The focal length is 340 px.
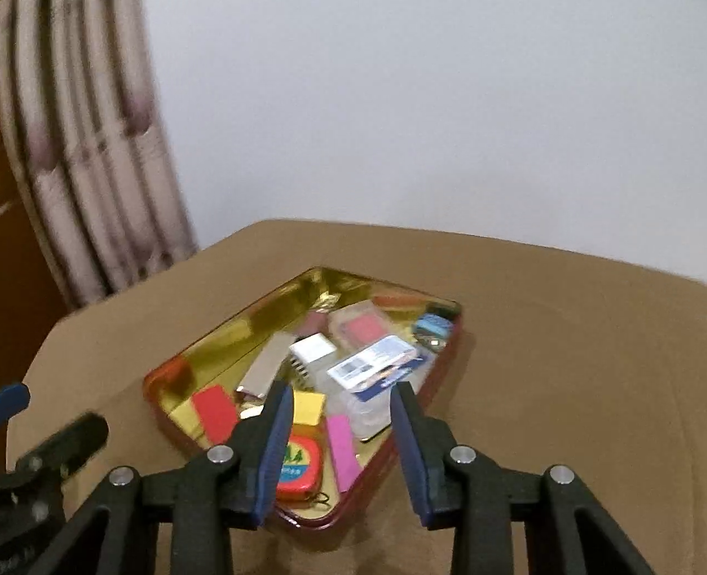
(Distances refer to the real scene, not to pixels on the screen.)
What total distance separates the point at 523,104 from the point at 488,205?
0.189 metres

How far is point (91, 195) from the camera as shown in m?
0.638

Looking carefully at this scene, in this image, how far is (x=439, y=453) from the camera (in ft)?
0.259

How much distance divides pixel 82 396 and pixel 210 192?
0.633m

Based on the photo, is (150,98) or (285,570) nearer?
(285,570)

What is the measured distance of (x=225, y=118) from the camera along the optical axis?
2.147ft

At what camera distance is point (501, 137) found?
470 millimetres

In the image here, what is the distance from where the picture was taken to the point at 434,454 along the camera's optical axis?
0.259 feet

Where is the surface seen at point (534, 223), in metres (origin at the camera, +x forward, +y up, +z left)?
(0.523, 0.112, -0.315)

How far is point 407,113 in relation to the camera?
512 millimetres

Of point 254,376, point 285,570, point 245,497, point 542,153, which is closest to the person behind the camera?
point 245,497

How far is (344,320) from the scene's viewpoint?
0.383 metres

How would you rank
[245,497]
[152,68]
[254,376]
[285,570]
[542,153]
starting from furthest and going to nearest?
1. [152,68]
2. [542,153]
3. [254,376]
4. [285,570]
5. [245,497]

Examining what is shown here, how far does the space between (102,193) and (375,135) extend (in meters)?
0.689

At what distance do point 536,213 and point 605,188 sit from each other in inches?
5.41

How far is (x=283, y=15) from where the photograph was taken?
47.6 cm

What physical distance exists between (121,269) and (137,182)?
0.240 m

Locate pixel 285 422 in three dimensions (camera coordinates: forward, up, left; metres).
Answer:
(0.100, -0.042, 0.021)

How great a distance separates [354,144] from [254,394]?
475 millimetres

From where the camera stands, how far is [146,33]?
0.582 m

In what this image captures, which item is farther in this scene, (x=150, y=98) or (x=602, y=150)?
(x=150, y=98)

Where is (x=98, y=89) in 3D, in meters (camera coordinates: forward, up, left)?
(0.555, 0.501, 0.628)

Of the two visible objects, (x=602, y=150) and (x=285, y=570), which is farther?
(x=602, y=150)
